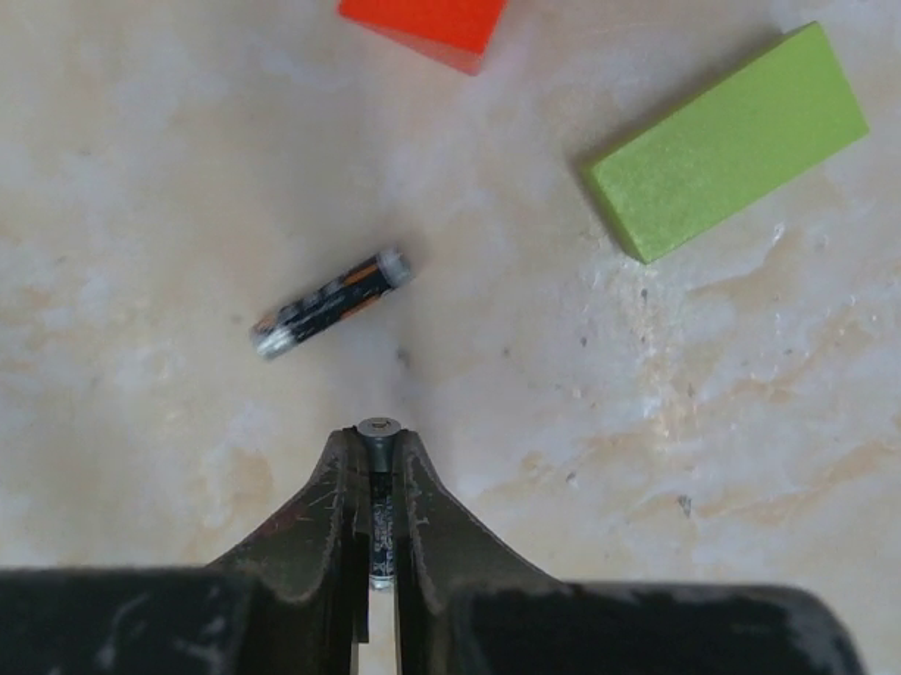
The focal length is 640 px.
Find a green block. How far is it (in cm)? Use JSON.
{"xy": [776, 118], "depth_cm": 12.7}
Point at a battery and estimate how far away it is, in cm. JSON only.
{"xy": [378, 275], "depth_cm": 14.8}
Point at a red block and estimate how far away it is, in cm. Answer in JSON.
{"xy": [443, 28], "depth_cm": 11.6}
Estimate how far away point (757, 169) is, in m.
0.13
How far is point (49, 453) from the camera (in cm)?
18.2
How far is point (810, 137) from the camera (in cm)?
12.8
